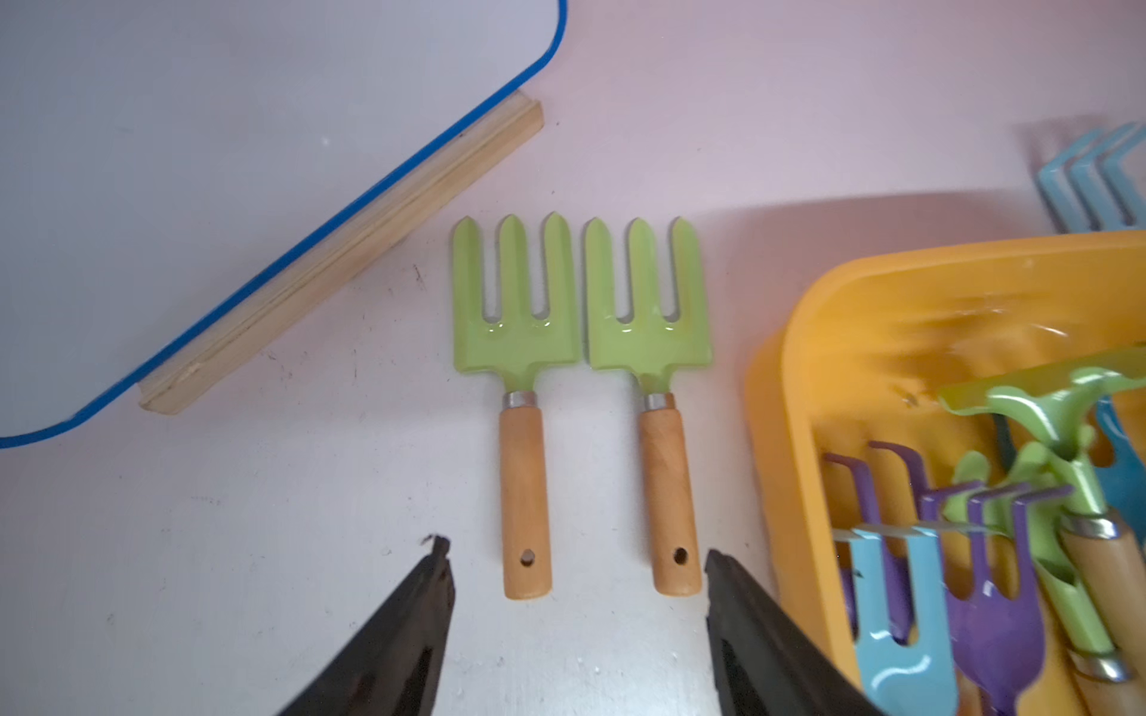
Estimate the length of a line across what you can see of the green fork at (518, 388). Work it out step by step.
Real span ≈ 18.6 cm
Edges: (514, 216), (525, 597)
Apparent span = √((525 − 514)² + (597 − 216)²) = 381 px
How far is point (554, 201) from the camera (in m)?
0.244
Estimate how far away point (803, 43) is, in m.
0.285
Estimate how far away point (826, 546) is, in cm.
14.4
